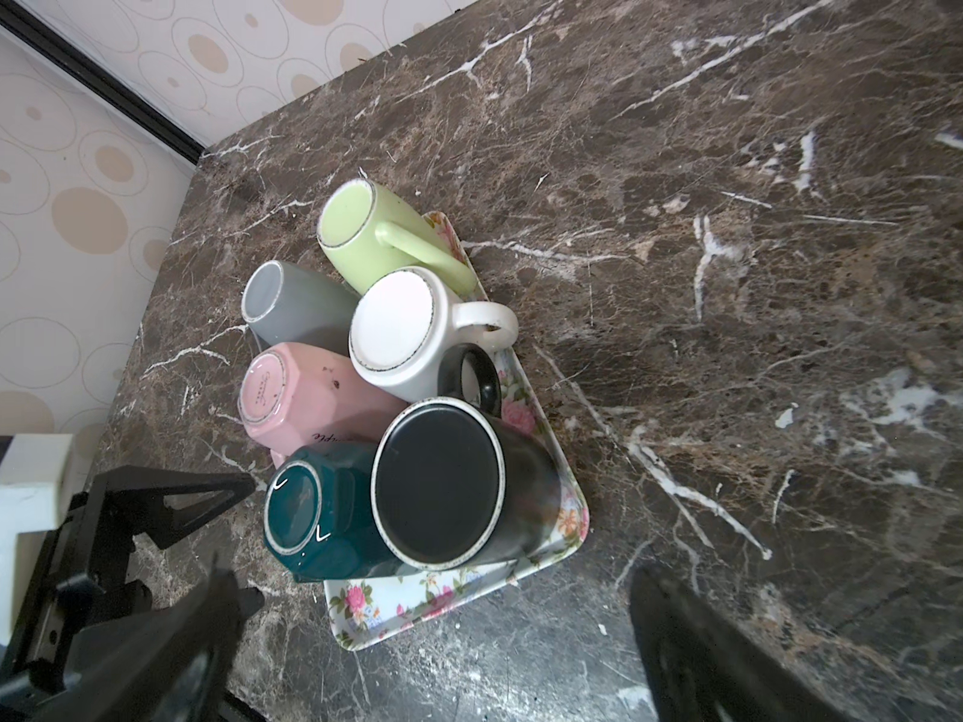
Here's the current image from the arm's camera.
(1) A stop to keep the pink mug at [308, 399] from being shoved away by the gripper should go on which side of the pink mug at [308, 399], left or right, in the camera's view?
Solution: Left.
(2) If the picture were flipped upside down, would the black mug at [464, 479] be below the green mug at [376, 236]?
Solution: No.
